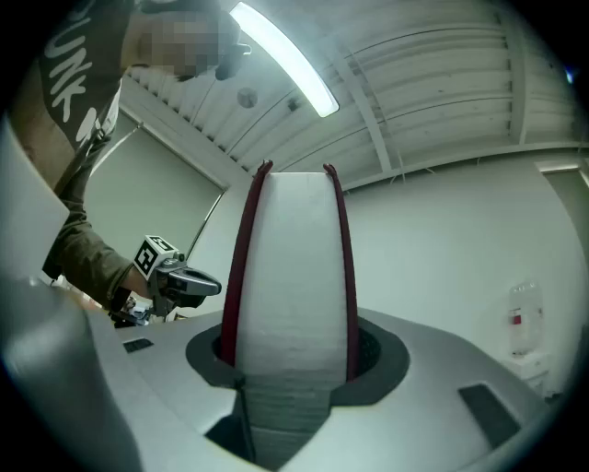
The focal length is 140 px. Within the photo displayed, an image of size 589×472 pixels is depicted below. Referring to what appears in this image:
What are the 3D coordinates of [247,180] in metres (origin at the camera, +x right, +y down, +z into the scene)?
(-0.797, -0.928, 2.165)

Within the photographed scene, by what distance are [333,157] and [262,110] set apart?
1.03 m

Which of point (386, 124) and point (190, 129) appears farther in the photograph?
point (190, 129)

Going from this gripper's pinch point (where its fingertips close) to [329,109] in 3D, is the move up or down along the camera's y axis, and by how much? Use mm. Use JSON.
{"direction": "up", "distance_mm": 1074}

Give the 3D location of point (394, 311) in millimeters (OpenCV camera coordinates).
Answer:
(810, 613, 910)

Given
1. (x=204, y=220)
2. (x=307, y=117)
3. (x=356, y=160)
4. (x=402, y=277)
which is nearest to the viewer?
(x=402, y=277)

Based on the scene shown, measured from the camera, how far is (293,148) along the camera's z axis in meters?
1.64

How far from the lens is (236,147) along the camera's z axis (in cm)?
175.3

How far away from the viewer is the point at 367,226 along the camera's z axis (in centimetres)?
147.8

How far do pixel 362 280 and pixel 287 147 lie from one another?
1.80 metres

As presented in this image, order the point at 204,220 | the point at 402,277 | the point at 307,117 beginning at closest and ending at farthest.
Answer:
the point at 402,277 < the point at 307,117 < the point at 204,220

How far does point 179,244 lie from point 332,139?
2370 mm

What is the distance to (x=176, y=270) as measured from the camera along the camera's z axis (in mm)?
232

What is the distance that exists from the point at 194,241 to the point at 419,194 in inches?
112.39

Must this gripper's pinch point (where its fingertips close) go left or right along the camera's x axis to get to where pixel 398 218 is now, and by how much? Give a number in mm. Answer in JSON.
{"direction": "right", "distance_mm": 1100}

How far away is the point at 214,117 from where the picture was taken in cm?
136.4

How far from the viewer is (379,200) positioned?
1.52m

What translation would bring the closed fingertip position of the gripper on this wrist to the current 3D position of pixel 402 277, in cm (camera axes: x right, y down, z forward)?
(93.5, 30.9, 89.0)

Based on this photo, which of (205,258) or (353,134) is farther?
(205,258)

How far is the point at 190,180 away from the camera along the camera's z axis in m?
1.69

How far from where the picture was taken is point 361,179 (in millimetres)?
1582

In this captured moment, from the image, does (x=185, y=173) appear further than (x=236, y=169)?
No

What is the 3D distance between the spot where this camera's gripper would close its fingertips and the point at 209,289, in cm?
21.5

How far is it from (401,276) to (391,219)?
60.9 cm

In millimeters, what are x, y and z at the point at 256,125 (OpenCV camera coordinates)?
(-479, -1366, 1433)

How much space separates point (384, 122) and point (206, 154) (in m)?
2.33

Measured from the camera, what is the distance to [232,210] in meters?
1.98
